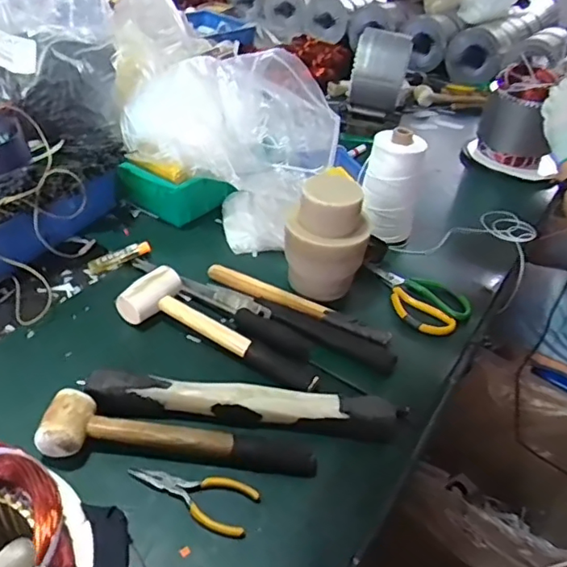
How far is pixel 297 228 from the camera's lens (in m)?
0.707

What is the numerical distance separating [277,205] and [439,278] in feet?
0.969

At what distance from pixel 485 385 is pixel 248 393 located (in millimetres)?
761

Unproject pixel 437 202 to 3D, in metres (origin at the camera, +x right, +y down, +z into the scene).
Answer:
(0.275, -0.145, 0.994)

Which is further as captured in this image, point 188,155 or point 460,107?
point 460,107

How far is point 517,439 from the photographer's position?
113.8cm

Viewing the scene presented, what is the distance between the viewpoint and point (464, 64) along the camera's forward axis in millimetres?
1803

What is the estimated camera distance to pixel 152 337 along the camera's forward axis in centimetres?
69.2

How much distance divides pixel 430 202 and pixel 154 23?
0.639 meters

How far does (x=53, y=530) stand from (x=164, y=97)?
678mm

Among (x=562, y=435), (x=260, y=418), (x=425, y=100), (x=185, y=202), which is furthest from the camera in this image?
(x=425, y=100)

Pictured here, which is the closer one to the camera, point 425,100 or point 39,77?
point 39,77

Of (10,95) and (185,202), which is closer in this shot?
(10,95)

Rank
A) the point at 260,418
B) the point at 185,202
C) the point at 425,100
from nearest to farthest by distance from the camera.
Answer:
the point at 260,418 < the point at 185,202 < the point at 425,100

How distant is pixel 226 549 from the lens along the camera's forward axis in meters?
0.486

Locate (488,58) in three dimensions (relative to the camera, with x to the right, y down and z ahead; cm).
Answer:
(63.2, -69.5, 171.7)

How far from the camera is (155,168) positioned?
875 millimetres

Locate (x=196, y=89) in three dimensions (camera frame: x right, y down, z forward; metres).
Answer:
(-0.125, -0.279, 0.798)

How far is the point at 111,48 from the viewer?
87.6 cm

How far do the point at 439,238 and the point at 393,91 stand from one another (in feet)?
1.609

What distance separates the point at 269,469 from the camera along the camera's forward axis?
1.792ft

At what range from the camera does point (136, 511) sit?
50.7cm

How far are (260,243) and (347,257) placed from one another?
0.584 feet
